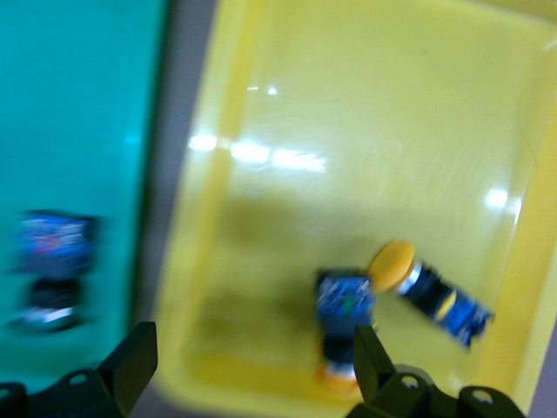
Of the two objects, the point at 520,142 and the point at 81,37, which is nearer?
the point at 81,37

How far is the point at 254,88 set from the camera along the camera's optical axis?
0.760 ft

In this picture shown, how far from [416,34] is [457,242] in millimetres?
153

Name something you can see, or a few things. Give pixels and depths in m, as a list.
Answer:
- yellow tray (348, 114): 0.237 m

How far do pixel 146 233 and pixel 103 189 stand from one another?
4.2 cm

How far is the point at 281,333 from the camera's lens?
248 mm

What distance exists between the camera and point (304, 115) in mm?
236

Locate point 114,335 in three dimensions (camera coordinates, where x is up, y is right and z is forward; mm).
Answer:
(-84, -111, 223)

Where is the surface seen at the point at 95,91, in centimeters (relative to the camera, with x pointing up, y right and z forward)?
(8.0, -12.5, 22.5)

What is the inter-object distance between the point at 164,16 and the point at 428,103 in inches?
7.51

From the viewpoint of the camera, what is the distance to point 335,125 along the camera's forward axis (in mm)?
238

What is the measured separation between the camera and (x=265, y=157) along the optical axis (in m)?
0.236

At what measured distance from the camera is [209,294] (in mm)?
241

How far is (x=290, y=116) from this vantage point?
235 millimetres

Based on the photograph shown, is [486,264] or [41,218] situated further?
[486,264]

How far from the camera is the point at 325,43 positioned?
23.3 cm

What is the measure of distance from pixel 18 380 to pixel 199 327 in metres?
0.117

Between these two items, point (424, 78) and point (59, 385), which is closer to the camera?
point (59, 385)
